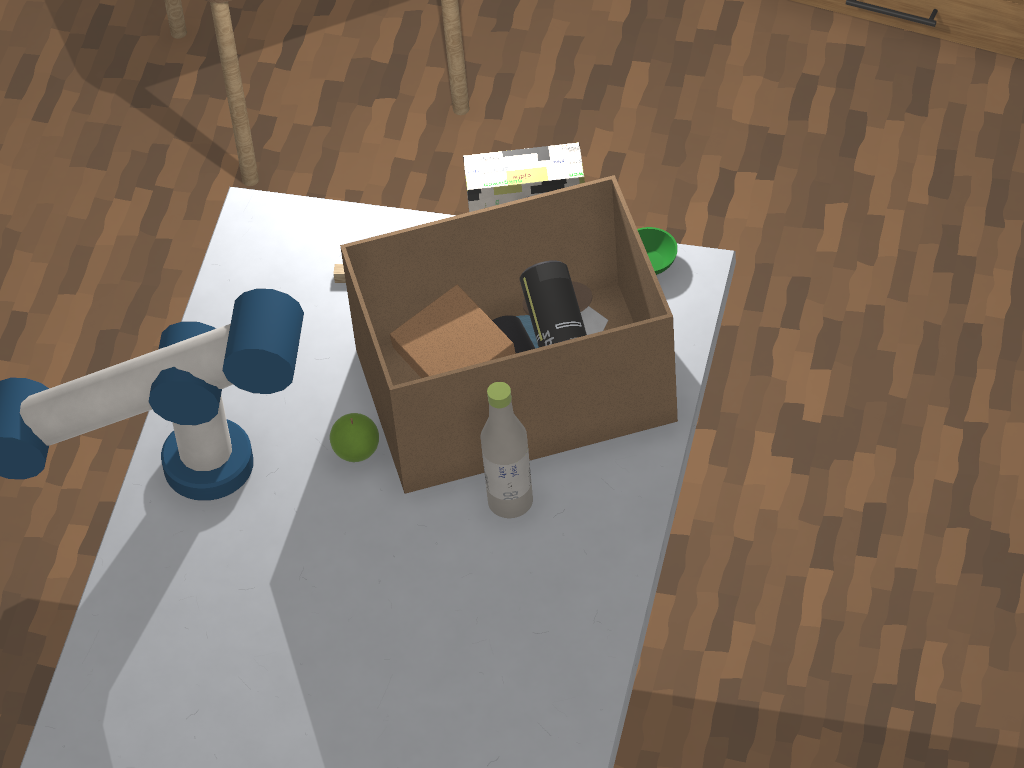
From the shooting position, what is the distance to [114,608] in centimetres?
470.9

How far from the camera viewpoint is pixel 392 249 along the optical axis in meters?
4.813

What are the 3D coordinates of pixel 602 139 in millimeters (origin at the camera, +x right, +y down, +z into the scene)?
(152, -410, 6068)

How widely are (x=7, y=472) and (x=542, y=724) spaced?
80.3 cm

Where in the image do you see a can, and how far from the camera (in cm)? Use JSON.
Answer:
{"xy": [552, 303], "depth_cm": 476.4}

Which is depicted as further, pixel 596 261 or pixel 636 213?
pixel 636 213

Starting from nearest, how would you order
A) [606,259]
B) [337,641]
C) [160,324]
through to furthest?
[337,641] < [606,259] < [160,324]

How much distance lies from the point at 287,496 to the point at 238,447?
9.4 cm

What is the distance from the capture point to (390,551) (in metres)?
4.739

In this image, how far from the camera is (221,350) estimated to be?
4613 mm

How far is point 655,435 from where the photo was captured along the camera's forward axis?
190.24 inches

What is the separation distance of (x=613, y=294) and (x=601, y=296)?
17mm

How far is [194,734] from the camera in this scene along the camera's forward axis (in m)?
4.578

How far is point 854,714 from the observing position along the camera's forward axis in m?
5.317

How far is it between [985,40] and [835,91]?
0.269 meters

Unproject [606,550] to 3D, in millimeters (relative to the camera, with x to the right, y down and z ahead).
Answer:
(123, 217, 4718)

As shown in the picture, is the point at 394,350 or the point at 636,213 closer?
the point at 394,350

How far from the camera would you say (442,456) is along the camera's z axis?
4.759 metres
